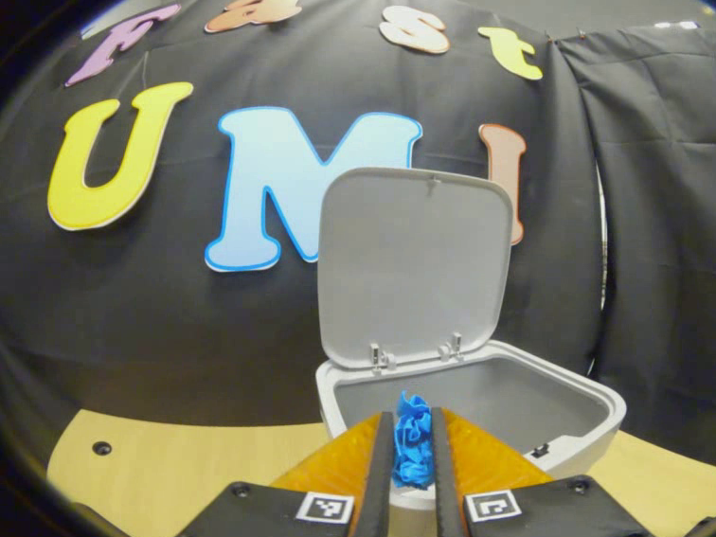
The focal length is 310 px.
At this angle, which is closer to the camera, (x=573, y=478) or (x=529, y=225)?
(x=573, y=478)

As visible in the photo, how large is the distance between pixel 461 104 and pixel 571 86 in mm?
576

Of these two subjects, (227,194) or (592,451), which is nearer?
(592,451)

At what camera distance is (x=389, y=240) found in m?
0.287

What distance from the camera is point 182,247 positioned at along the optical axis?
0.490 metres

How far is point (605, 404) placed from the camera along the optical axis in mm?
160

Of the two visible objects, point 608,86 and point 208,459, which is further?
point 608,86

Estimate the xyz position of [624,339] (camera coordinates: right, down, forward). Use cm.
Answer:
(73.5, 22.5, 58.0)

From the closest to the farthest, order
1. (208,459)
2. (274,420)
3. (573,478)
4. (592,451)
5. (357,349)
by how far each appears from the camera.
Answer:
(573,478)
(592,451)
(357,349)
(208,459)
(274,420)

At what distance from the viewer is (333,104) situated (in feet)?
1.770

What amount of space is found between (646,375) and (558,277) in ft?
1.450

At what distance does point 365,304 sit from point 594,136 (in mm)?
1017

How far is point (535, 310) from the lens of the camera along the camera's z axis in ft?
2.288

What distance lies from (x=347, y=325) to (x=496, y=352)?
17.7 cm

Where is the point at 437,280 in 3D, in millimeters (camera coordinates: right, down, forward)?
(83, 15, 309)

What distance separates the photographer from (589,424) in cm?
17.2

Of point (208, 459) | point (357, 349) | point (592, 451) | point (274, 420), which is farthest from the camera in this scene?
point (274, 420)

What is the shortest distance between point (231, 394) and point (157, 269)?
31.4 cm

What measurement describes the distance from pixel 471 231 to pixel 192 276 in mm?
474

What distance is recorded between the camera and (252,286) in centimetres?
54.8

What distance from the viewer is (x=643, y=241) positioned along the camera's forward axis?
1.828 feet

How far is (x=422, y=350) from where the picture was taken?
31.9 cm

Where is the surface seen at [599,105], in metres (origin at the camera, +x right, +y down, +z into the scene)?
(0.791, -0.668, 0.646)
